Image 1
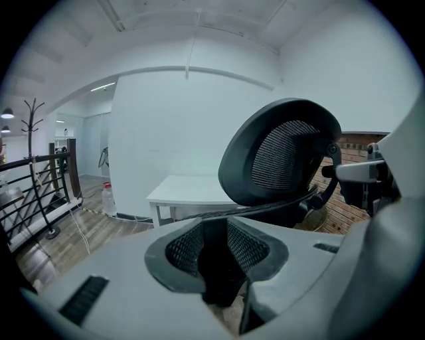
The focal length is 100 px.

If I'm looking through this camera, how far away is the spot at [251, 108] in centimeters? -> 119.3
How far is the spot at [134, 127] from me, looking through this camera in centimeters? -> 102.1
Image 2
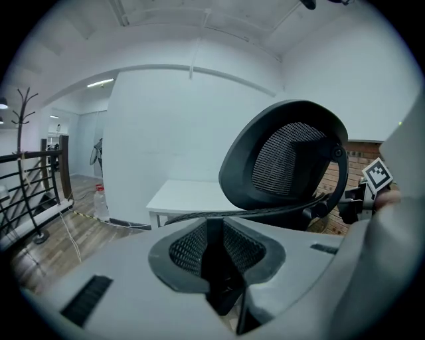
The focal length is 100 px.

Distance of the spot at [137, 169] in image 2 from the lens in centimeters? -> 102.6
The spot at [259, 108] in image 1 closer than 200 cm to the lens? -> yep
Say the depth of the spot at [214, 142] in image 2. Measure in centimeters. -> 116.2
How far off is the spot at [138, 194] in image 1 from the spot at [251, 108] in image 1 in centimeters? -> 196.7
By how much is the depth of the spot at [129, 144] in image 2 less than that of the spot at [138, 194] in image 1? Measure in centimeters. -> 23.4
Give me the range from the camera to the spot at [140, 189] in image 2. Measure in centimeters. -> 106.8
